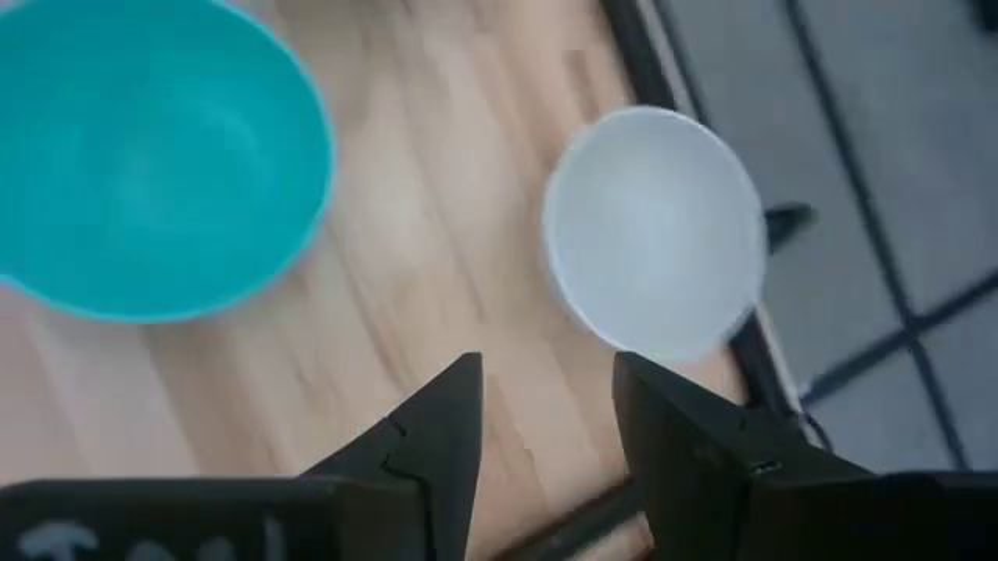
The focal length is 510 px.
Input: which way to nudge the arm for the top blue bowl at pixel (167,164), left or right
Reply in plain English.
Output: In the photo, the top blue bowl at pixel (167,164) is found to the left of the gripper.
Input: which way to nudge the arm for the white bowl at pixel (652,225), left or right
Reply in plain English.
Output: In the photo, the white bowl at pixel (652,225) is found to the right of the gripper.
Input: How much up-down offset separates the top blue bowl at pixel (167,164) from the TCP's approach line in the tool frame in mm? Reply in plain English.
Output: From the hand camera's perspective, the top blue bowl at pixel (167,164) is offset from the gripper centerline by 21mm up.
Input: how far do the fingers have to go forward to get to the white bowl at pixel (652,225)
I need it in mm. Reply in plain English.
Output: In the pointing direction, the distance still to close between the jaws and the white bowl at pixel (652,225) is 242mm.
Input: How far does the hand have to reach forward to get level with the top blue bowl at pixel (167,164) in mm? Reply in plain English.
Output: The forward distance from the fingertips along the tool axis to the top blue bowl at pixel (167,164) is 177mm.
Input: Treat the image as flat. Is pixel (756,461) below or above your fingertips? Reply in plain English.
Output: Pixel (756,461) appears below the fingertips in the image.
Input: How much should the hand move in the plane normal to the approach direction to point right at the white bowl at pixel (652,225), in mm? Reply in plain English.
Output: To line the gripper up with the white bowl at pixel (652,225) in its own frame, it should move 93mm right and 29mm down.
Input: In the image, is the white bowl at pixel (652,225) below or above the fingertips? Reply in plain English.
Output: The white bowl at pixel (652,225) appears above the fingertips in the image.
